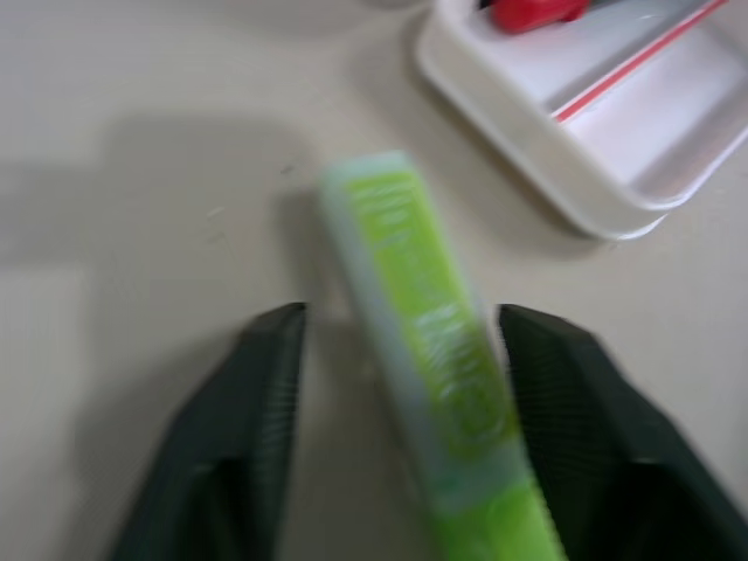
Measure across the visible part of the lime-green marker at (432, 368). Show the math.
Real size ≈ 2.3 cm
Endpoints: (387, 385), (491, 348)
Size in pixels = √((491 − 387)² + (385 − 348)²) = 110 px
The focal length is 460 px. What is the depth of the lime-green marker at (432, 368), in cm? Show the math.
Depth = focal length × real size ÷ size in pixels = 460 × 2.3 ÷ 110 = 9.6 cm
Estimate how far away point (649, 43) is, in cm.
17.6
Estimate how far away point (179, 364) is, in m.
0.09
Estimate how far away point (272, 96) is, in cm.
12.8
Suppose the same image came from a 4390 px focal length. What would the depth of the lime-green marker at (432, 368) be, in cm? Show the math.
Depth = focal length × real size ÷ size in pixels = 4390 × 2.3 ÷ 110 = 91.8 cm
